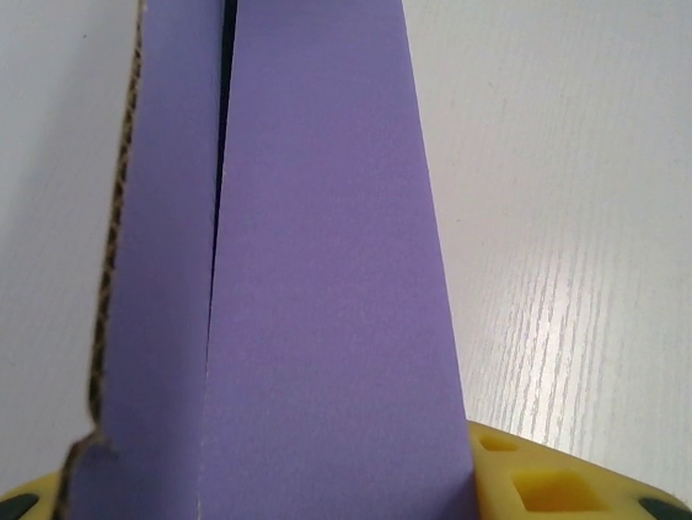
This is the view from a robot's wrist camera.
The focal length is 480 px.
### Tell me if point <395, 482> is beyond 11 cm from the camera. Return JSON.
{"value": false}

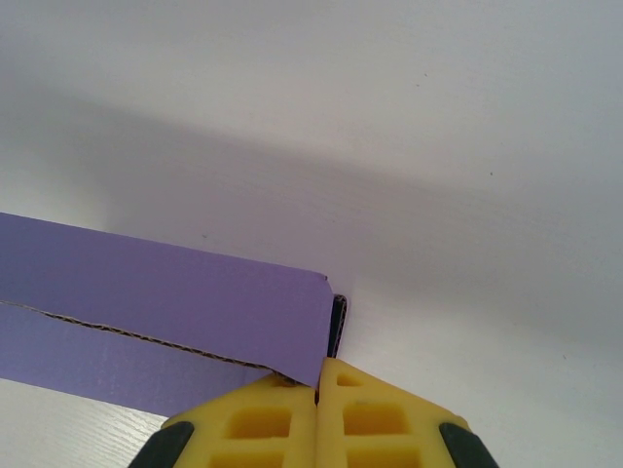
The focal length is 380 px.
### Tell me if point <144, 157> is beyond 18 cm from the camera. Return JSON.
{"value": true}

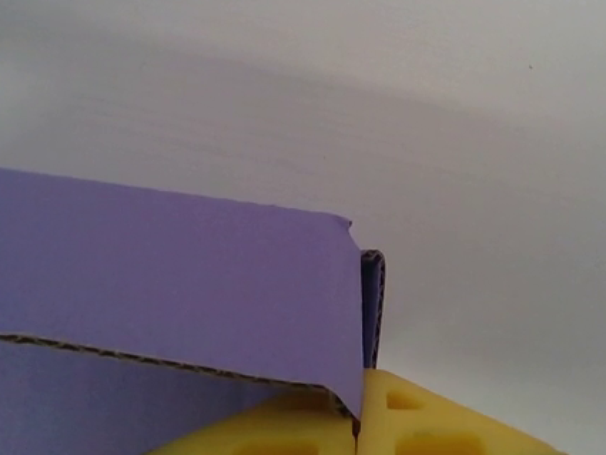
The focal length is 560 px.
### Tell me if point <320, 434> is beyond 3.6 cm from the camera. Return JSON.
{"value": true}

